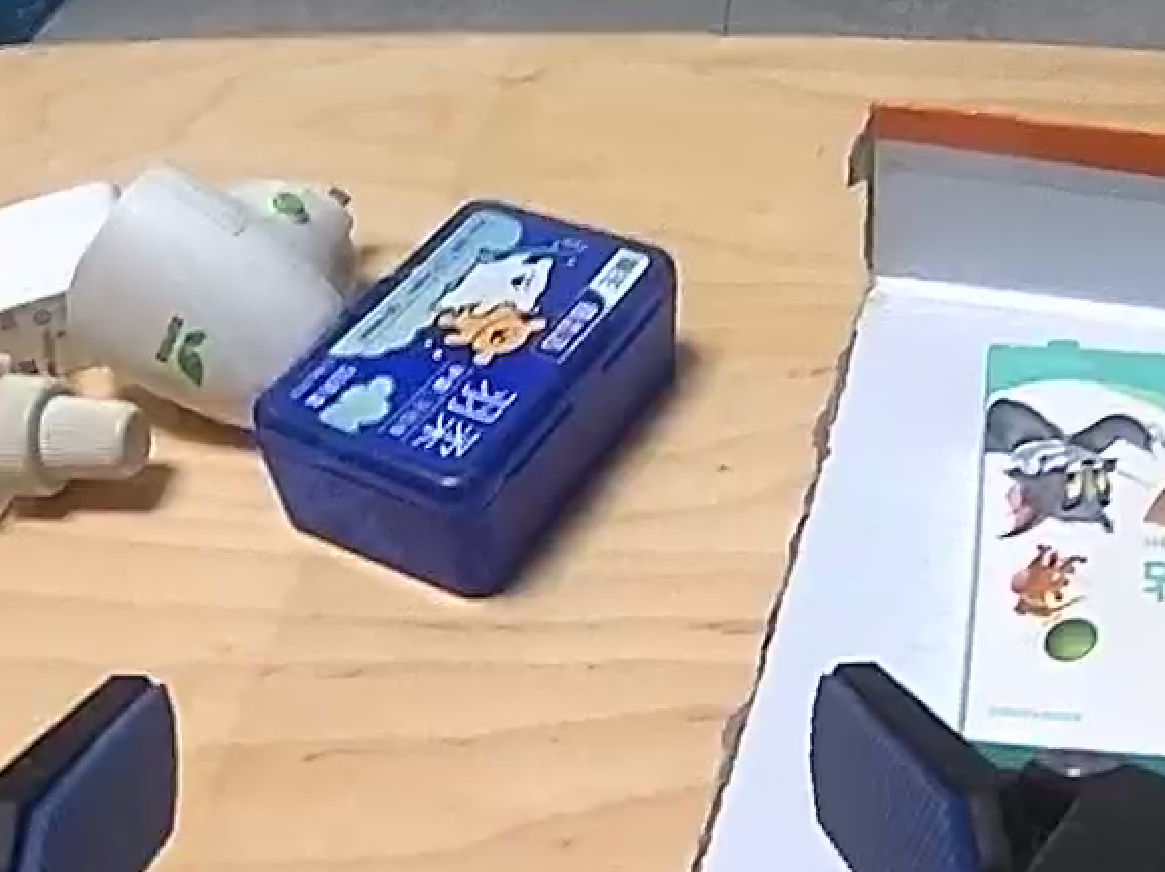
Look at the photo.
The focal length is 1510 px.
What length does the blue tin @ (433, 441) have? 9 cm.
What's the camera's distance to the blue tin @ (433, 441)? 29 cm.
To pick up the blue tin @ (433, 441), how wide is it across? 6 cm.
